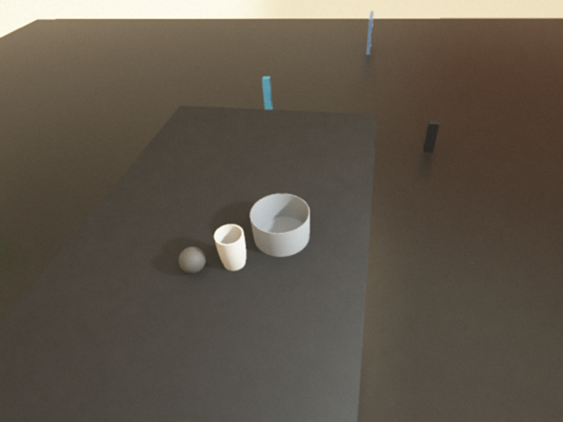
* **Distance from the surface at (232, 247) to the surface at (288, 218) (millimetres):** 211
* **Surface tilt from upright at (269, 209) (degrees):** 2
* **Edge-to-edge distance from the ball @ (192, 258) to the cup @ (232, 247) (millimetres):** 32
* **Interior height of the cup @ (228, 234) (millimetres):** 82
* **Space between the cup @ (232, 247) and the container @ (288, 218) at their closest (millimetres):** 33
